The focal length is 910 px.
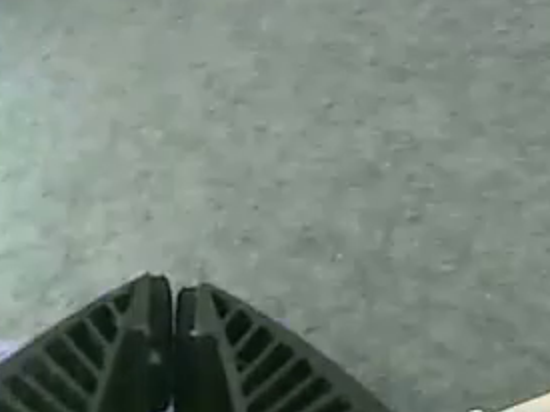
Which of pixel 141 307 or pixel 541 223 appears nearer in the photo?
pixel 141 307

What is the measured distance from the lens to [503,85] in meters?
0.442

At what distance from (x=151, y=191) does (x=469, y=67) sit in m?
0.172

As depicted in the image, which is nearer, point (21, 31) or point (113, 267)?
point (113, 267)

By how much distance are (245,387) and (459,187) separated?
321mm

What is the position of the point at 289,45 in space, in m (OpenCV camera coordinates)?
(0.008, -0.089, 0.496)

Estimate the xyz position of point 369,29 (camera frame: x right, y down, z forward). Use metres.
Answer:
(0.050, -0.095, 0.486)

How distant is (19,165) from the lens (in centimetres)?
50.6

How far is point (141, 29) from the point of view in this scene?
0.539 meters

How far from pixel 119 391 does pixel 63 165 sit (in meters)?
0.396

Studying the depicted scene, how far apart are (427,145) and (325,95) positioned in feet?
0.209

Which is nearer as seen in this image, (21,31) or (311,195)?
(311,195)

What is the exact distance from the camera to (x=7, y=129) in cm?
52.4

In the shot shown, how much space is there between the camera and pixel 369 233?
419mm

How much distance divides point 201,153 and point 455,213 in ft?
0.448

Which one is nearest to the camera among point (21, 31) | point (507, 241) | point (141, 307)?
point (141, 307)

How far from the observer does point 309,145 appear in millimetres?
455

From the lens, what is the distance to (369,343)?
390 millimetres

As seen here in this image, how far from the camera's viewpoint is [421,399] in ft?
1.218

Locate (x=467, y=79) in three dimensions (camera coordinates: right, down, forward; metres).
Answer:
(0.094, -0.062, 0.450)

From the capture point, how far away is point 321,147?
0.453m

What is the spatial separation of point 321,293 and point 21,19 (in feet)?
0.973

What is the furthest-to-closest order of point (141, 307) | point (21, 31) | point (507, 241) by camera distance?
point (21, 31) → point (507, 241) → point (141, 307)
